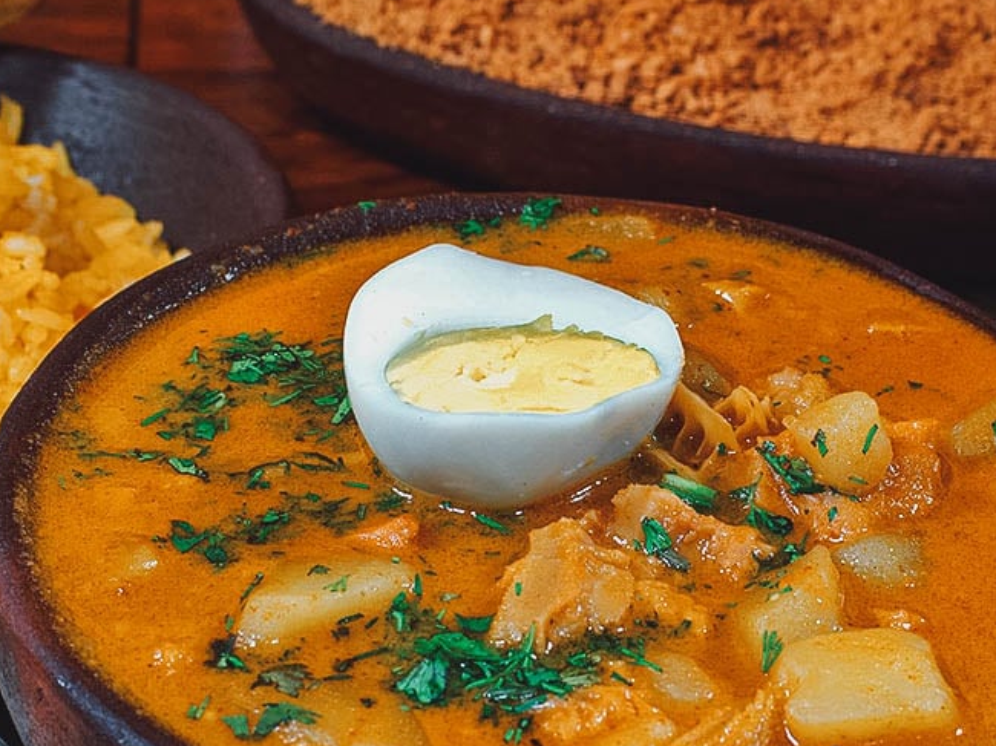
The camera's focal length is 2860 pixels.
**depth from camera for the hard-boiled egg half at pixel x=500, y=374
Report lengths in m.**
around 0.459m

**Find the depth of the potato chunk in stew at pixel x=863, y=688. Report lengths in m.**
around 0.410m

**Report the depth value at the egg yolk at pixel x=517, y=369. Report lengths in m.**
around 0.461m

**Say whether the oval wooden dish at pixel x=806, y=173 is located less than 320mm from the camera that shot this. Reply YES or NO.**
NO

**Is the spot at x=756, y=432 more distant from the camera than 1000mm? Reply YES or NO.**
NO

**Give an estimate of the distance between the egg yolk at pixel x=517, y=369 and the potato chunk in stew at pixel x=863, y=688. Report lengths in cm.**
around 8.6cm

